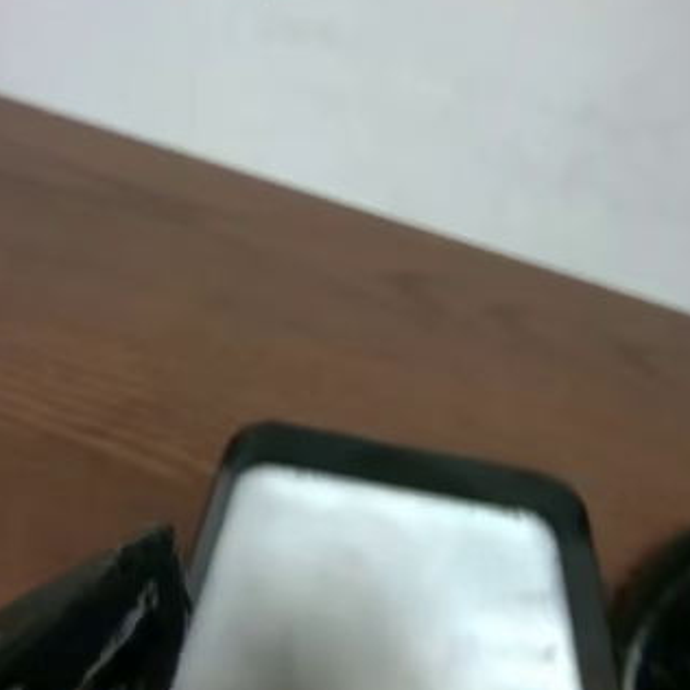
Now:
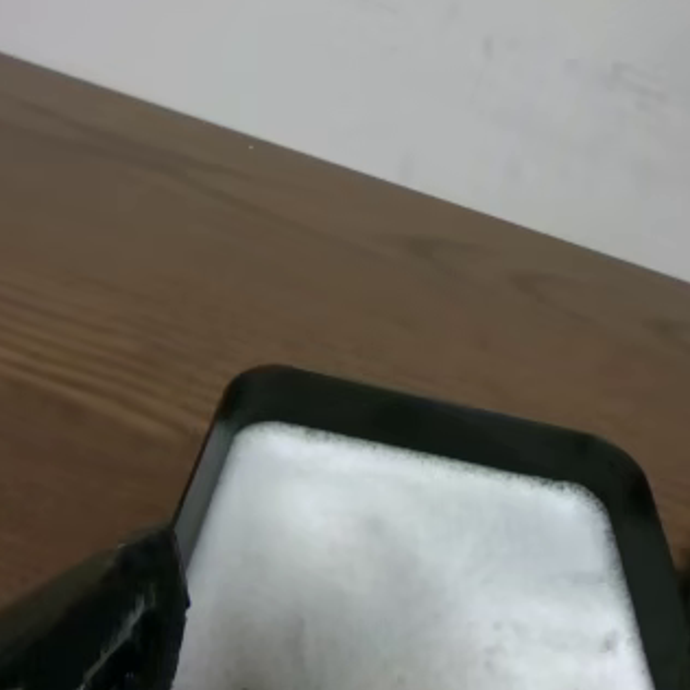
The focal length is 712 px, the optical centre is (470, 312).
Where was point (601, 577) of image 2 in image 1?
[547, 596]
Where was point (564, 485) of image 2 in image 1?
[521, 514]
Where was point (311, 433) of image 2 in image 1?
[301, 472]
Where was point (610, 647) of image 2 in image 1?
[550, 657]
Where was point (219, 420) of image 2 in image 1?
[223, 466]
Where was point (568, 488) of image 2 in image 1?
[525, 516]
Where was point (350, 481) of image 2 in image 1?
[334, 516]
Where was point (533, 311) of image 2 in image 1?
[506, 341]
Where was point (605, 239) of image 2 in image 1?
[578, 265]
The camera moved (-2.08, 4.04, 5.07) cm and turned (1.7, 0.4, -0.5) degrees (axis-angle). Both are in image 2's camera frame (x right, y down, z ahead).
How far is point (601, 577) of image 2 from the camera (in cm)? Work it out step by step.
In image 1: (547, 596)
Lens distortion: small
Corrected for the turn = (547, 596) rotated by (-1.7, -0.4, 0.5) degrees = (540, 621)
Shift in x = 540 - 601 = -61 px
Pixels from centre = 540 - 470 = 70 px
Depth = (focal length · move right - pixels from centre · move ahead) / shift = (712 · (-2.08) - 70 · 5.07) / (-61) = (-1480.96 - 354.9) / (-61) = -1835.86 / (-61) = 30.1 cm
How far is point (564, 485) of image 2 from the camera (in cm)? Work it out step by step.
In image 1: (521, 514)
Lens distortion: small
Corrected for the turn = (521, 514) rotated by (-1.7, -0.4, 0.5) degrees = (515, 537)
Shift in y = 537 - 485 = 52 px
Pixels from centre = 537 - 312 = 225 px
Depth = (focal length · move down - pixels from centre · move ahead) / shift = (712 · 4.04 - 225 · 5.07) / 52 = (2876.48 - 1140.75) / 52 = 1735.73 / 52 = 33.4 cm
